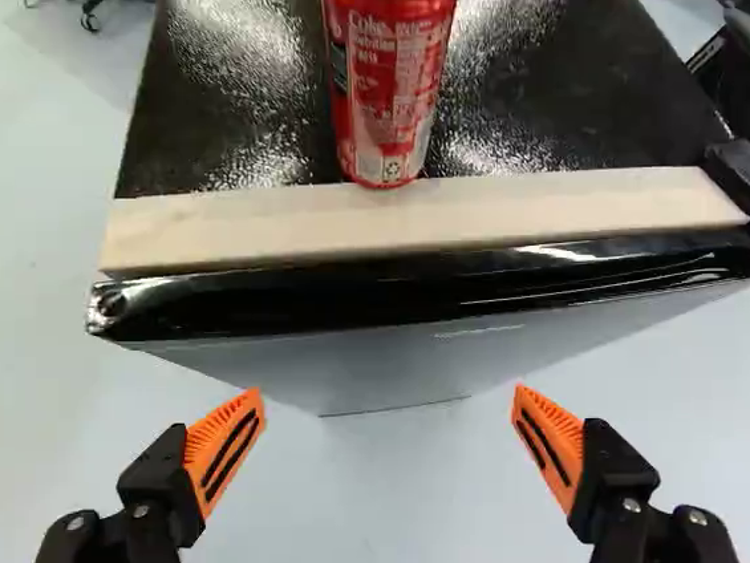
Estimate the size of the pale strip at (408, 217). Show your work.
Physical size ≈ 41.6 cm
Opposite edges: (106, 239), (727, 195)
Size in pixels = √((727 - 106)² + (239 - 195)²) = 623 px
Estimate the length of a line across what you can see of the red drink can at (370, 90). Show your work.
Physical size ≈ 5.5 cm
Opposite edges: (331, 90), (437, 90)
Size in pixels = 437 - 331 = 106 px
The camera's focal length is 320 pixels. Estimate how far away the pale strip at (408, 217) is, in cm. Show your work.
Depth = focal length · physical size / size in pixels = 320 · 41.6 / 623 = 21.4 cm
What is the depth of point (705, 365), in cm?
104.7
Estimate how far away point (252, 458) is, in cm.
86.2
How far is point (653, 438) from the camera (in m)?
0.957
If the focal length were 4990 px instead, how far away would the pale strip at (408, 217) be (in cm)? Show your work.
Depth = focal length · physical size / size in pixels = 4990 · 41.6 / 623 = 333.2 cm
